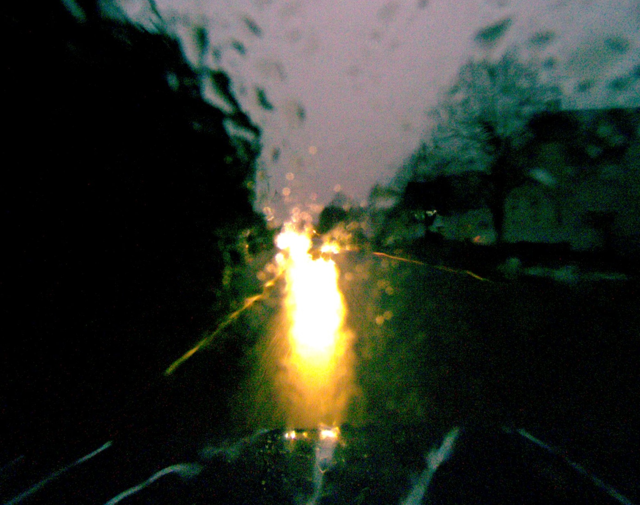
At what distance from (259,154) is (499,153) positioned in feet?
42.3

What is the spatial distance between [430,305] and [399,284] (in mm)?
3621

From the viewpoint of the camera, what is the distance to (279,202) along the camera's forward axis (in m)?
41.1

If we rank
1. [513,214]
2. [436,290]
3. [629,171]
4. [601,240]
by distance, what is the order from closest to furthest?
[436,290] < [629,171] < [601,240] < [513,214]

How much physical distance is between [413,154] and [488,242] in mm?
9438

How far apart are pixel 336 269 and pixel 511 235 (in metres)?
15.6

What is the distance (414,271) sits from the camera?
16.6 meters

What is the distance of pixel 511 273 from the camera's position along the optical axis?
42.5 feet

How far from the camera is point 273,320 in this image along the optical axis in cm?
786

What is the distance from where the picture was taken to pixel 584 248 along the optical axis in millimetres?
21274

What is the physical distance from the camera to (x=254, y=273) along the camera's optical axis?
16.7m

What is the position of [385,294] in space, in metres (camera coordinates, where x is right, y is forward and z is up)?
(1.82, 10.33, -1.17)

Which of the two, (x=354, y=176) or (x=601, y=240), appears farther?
(x=354, y=176)

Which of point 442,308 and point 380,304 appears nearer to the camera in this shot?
point 442,308

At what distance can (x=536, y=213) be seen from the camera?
87.5 ft

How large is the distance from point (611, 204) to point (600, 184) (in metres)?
1.50

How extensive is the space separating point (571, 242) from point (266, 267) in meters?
17.7

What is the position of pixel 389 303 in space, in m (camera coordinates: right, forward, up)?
(1.70, 8.96, -1.23)

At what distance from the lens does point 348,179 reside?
146ft

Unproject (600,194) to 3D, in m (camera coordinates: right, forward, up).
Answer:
(18.35, 23.65, 3.79)

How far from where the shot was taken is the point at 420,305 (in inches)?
340

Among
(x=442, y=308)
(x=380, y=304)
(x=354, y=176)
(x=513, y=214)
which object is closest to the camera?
(x=442, y=308)

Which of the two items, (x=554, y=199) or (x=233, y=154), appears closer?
(x=233, y=154)
